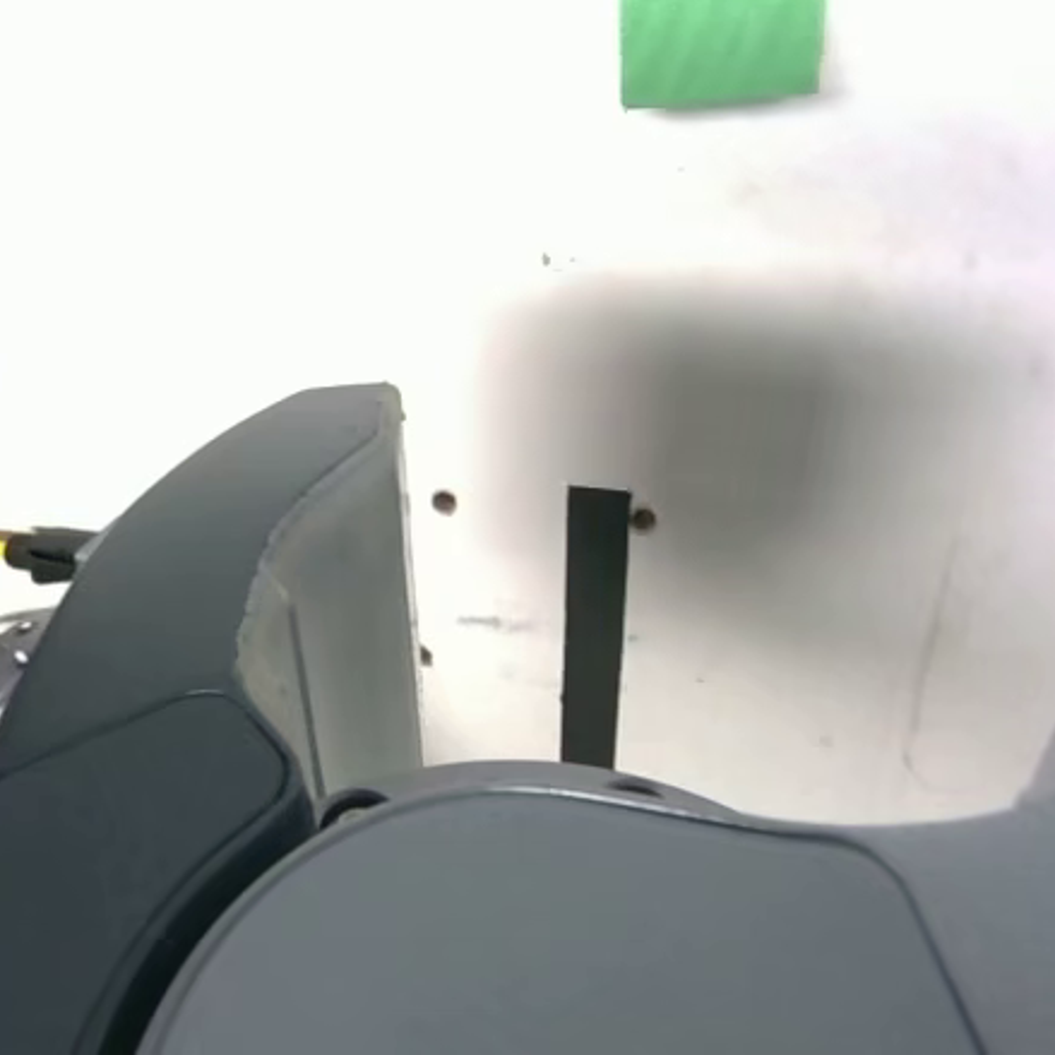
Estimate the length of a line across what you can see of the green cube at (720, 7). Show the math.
Real size ≈ 4.1 cm
Edge pixels: (618, 7), (825, 7)
Size in the image = 825 - 618 = 207 px
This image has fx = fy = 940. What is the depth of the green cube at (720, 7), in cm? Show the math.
Depth = focal length * real size / size in the image = 940 * 4.1 / 207 = 18.6 cm
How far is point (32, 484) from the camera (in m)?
0.37
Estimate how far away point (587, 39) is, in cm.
23.7
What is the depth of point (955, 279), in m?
0.24
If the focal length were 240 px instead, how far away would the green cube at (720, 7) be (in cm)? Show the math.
Depth = focal length * real size / size in the image = 240 * 4.1 / 207 = 4.8 cm
